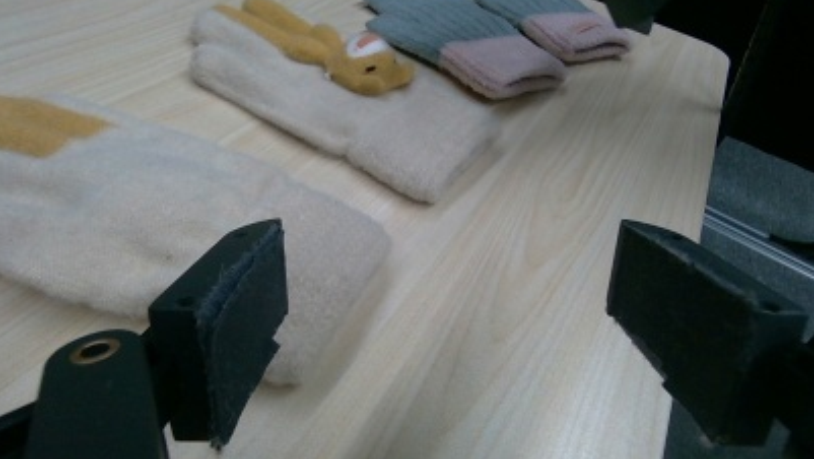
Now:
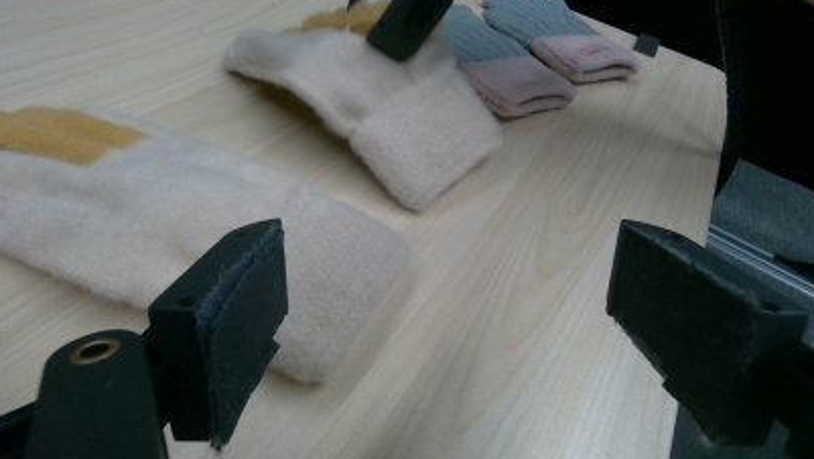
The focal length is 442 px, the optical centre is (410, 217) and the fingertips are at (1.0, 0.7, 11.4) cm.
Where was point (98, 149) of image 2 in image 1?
[58, 140]
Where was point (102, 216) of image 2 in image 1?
[58, 211]
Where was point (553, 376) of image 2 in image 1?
[542, 370]
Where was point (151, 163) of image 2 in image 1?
[114, 154]
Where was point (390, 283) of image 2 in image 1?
[370, 276]
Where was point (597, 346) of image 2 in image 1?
[589, 337]
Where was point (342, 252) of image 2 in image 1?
[317, 245]
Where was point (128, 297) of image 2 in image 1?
[86, 298]
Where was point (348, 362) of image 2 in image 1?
[324, 361]
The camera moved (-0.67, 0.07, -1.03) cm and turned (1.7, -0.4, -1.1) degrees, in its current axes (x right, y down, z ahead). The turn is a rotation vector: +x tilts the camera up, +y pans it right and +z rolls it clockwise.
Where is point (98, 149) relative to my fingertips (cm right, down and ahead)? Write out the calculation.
In image 1: (58, 140)
Lens distortion: small
Without the rotation = (58, 140) rotated by (-1.7, 0.4, 1.1) degrees = (66, 147)
Parallax in x = 66 - 98 = -32 px
Pixels from centre = 66 - 410 = -344 px
Depth = (focal length × move right - pixels from centre × move ahead) / parallax = (442 × (-0.67) - (-344) × (-1.03)) / (-32) = (-296.14 - 354.32) / (-32) = -650.46 / (-32) = 20.3 cm
Right of the camera ≈ -14.5 cm
Down from the camera ≈ -3.2 cm
From the fingertips = (right, down, depth) - fingertips = (-14.5, -3.2, 20.3) - (1.0, 0.7, 11.4) = (-15.5, -3.9, 8.9) cm
Between the fingers? no
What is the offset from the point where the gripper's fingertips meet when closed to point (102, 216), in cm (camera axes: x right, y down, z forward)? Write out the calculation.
In image 1: (58, 211)
Lens distortion: small
Without the rotation = (58, 211) rotated by (-1.7, 0.4, 1.1) degrees = (63, 217)
Parallax in x = 63 - 102 = -39 px
Pixels from centre = 63 - 410 = -347 px
Depth = (focal length × move right - pixels from centre × move ahead) / parallax = (442 × (-0.67) - (-347) × (-1.03)) / (-39) = (-296.14 - 357.41) / (-39) = -653.55 / (-39) = 16.8 cm
Right of the camera ≈ -11.9 cm
Down from the camera ≈ -0.1 cm
From the fingertips = (right, down, depth) - fingertips = (-11.9, -0.1, 16.8) - (1.0, 0.7, 11.4) = (-12.9, -0.8, 5.4) cm
Between the fingers? no
